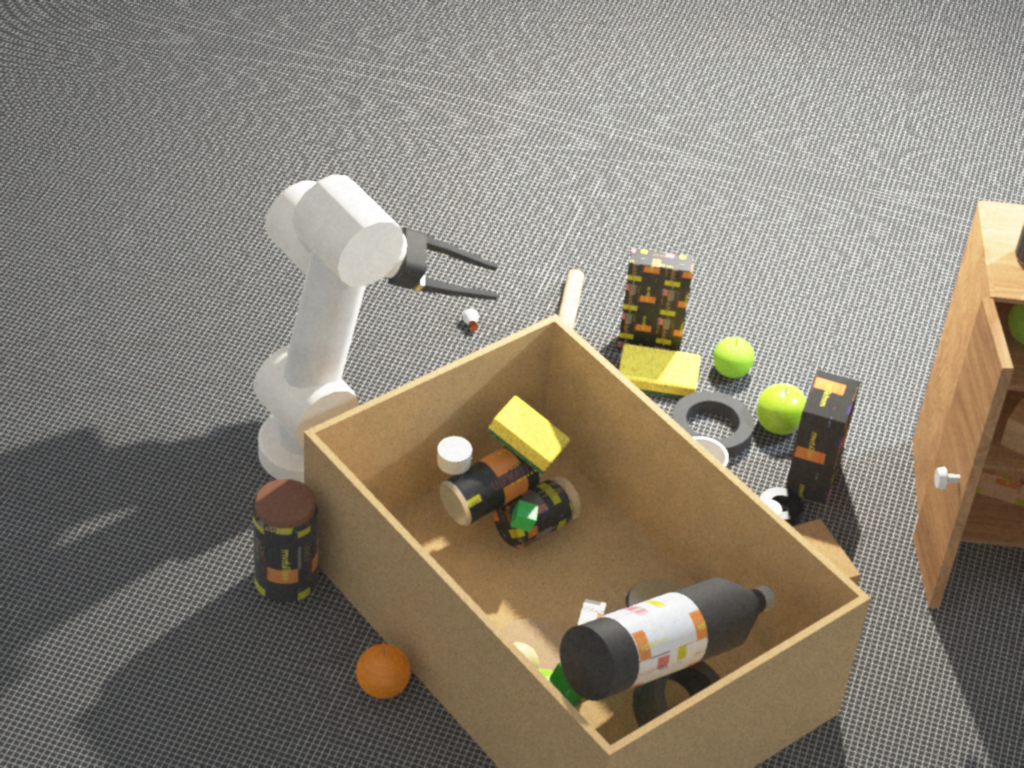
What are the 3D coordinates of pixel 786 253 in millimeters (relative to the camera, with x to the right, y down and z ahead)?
(427, -203, 3308)

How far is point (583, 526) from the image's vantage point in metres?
2.854

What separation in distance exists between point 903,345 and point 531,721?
1023mm

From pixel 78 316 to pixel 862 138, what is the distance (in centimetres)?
133.0

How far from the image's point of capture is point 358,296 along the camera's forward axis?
273.1 centimetres

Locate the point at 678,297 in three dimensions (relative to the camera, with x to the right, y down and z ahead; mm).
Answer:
(238, -123, 3036)

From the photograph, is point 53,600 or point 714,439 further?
point 714,439

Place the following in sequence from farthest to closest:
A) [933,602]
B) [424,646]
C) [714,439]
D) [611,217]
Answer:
[611,217] > [714,439] > [933,602] > [424,646]

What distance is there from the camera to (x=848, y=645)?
254.7 centimetres

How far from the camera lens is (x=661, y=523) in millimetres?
2805

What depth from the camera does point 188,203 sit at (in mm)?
3300

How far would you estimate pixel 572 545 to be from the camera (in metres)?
2.828

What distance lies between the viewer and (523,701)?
2.435 metres

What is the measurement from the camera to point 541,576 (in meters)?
2.785

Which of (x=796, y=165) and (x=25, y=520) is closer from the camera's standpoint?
(x=25, y=520)

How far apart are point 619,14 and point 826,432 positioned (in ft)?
3.928

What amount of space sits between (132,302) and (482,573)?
2.370 feet
